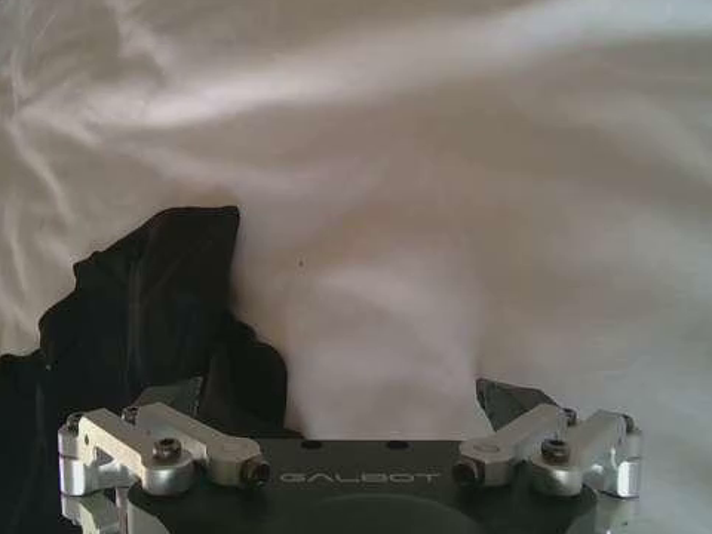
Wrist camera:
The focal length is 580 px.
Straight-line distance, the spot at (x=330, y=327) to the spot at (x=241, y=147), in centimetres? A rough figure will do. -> My estimate is 17 centimetres.
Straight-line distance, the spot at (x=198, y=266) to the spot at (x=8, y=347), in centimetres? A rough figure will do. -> My estimate is 34 centimetres.
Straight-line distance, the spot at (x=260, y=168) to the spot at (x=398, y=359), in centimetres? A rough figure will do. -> My estimate is 18 centimetres.
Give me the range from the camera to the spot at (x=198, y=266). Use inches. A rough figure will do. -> Close to 13 inches.
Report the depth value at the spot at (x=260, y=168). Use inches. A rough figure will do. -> The spot at (x=260, y=168) sits about 15 inches away.
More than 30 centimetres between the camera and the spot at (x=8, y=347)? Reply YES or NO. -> YES
